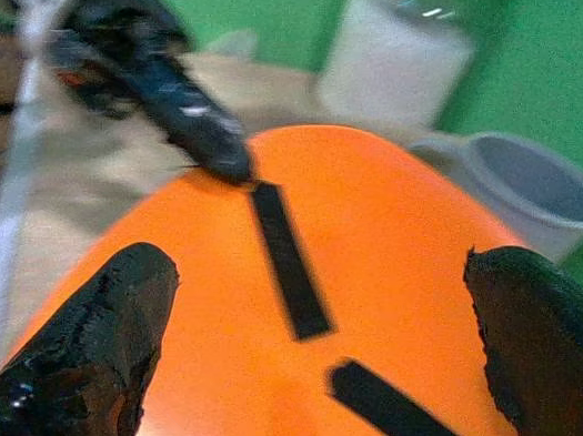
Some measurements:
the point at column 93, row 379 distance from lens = 6.1cm
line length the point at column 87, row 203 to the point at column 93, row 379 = 18.9cm
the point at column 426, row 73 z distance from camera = 34.2cm
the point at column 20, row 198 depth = 22.7cm
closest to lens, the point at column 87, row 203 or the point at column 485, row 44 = the point at column 87, row 203
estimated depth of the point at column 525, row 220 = 21.2cm
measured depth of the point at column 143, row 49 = 19.4cm
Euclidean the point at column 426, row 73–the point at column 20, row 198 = 28.5cm
